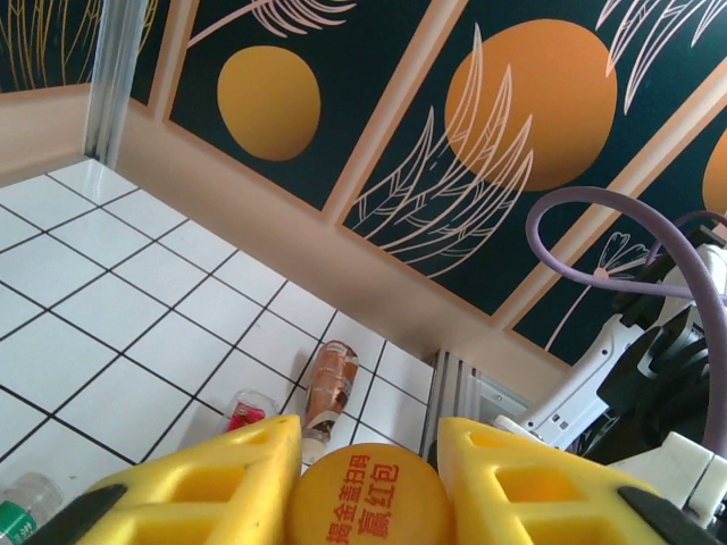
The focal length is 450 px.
The distance from the camera to pixel (428, 348) is 852 millimeters.
The actual distance between pixel (158, 342) and pixel (337, 166) is close to 382 millimeters.
As far as I can tell, pixel (337, 166) is 735 millimeters from the camera.
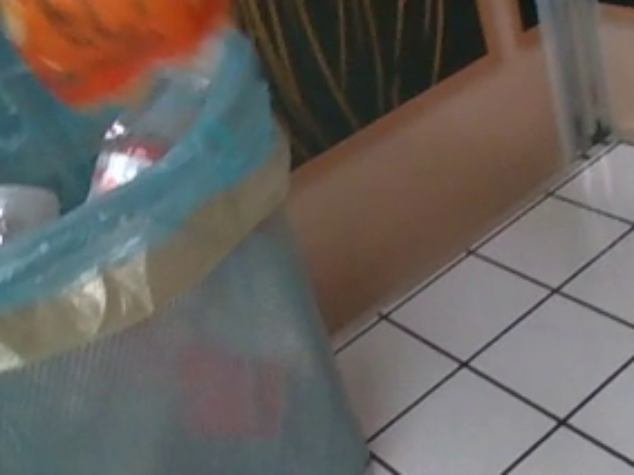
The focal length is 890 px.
The distance from the camera to pixel (236, 216) is 409 millimeters.
The actual distance between pixel (527, 205) and pixel (511, 216) is close to 22 millimeters.
As far as I can tell, pixel (511, 216) is 782 millimeters from the camera.
